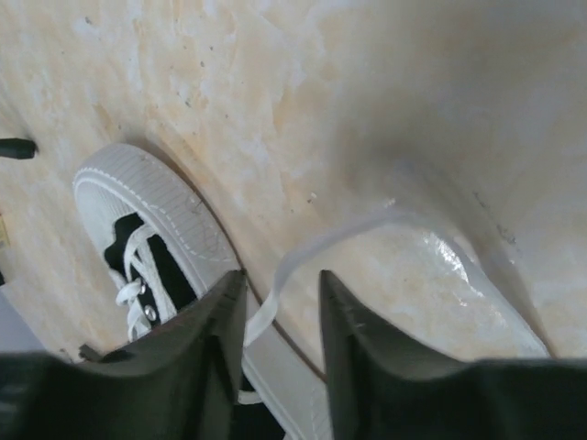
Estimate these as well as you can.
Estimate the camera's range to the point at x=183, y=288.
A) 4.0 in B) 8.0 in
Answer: B) 8.0 in
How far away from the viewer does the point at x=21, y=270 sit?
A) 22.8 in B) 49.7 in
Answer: A) 22.8 in
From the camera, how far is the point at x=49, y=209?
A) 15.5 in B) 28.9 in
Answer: A) 15.5 in
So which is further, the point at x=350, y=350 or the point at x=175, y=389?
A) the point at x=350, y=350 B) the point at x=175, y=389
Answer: A) the point at x=350, y=350
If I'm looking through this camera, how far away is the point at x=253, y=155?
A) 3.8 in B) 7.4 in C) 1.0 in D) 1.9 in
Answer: B) 7.4 in
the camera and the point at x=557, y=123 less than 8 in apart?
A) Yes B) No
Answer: A) Yes
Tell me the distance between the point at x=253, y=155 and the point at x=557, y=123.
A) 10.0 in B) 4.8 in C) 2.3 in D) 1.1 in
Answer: B) 4.8 in
